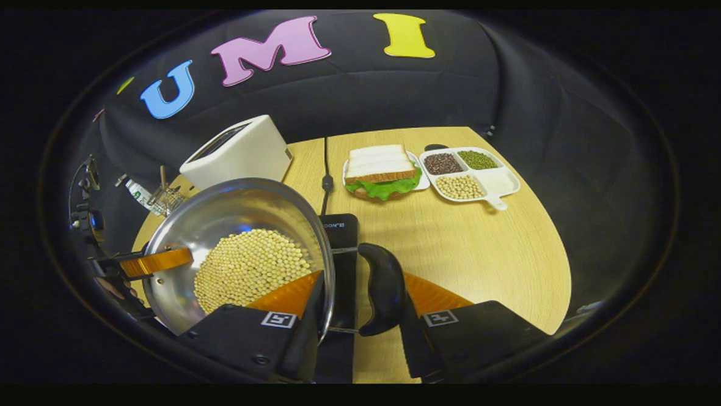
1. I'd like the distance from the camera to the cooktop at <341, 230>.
~18.5 cm
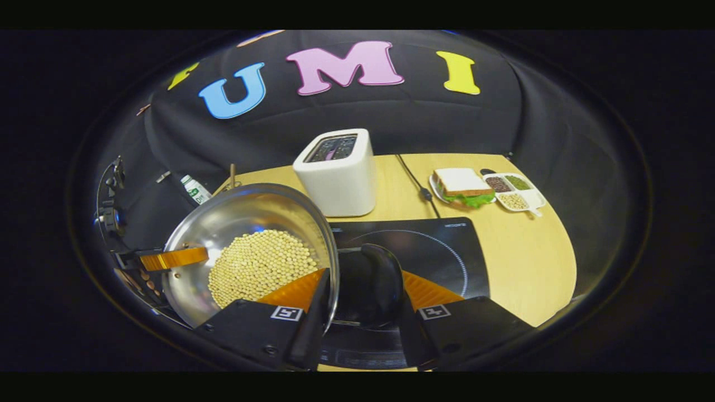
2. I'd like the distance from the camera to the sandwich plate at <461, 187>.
~27.9 cm
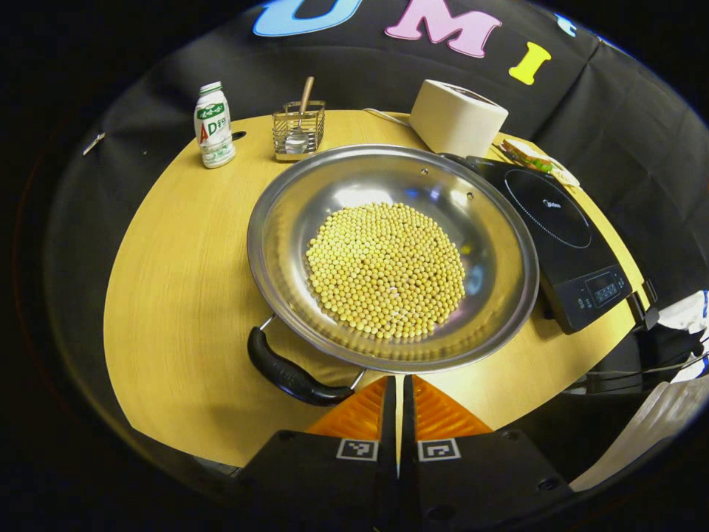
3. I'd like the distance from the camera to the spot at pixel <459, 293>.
~22.6 cm
